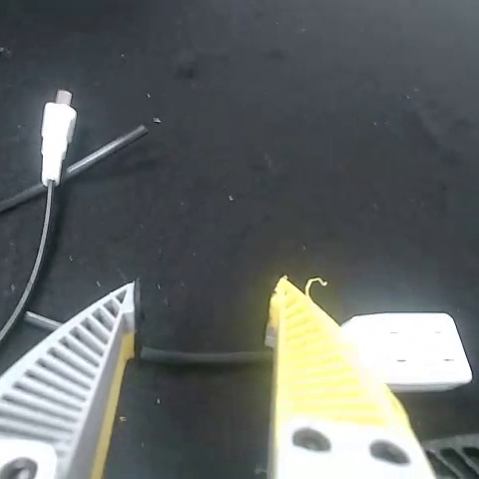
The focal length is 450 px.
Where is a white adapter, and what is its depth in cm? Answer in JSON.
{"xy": [412, 349], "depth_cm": 18.8}
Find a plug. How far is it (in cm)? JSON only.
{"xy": [60, 115], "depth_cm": 22.7}
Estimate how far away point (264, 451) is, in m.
0.17
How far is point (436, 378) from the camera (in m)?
0.18
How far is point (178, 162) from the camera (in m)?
0.25
